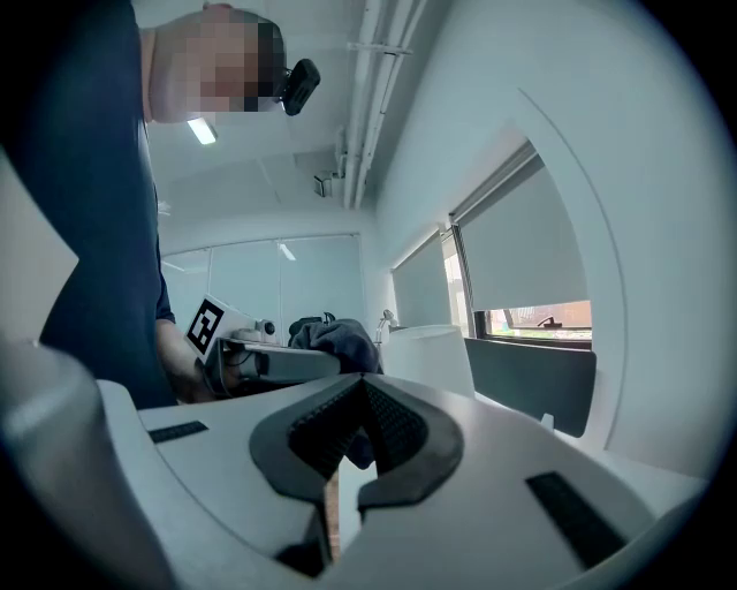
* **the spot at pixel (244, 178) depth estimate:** 227.4 centimetres
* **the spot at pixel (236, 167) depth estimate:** 224.0 centimetres
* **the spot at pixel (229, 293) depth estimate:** 213.4 centimetres
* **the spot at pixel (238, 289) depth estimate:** 216.2 centimetres
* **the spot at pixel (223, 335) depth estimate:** 16.0 centimetres
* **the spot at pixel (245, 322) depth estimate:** 19.6 centimetres
